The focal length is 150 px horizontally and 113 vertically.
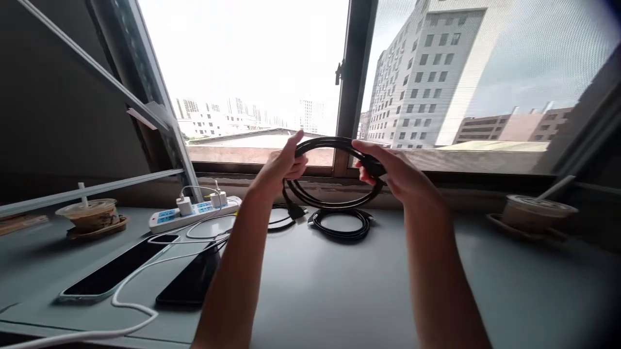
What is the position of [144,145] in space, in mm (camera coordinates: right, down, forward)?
(-641, -151, 589)

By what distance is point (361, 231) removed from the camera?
38.4 centimetres

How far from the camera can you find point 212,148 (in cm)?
226.3

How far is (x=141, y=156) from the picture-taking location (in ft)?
1.98

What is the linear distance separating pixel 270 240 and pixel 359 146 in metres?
0.41

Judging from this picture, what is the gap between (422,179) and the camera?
0.16 m

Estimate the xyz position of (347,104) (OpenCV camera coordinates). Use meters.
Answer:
(0.113, -0.284, 0.459)

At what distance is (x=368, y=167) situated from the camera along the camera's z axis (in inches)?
7.27

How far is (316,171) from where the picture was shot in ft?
1.83

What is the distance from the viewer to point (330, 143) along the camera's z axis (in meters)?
0.20

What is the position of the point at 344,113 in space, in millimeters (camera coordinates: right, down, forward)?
(106, -252, 469)

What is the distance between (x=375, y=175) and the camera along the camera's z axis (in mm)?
187

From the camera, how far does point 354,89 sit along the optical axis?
0.44m
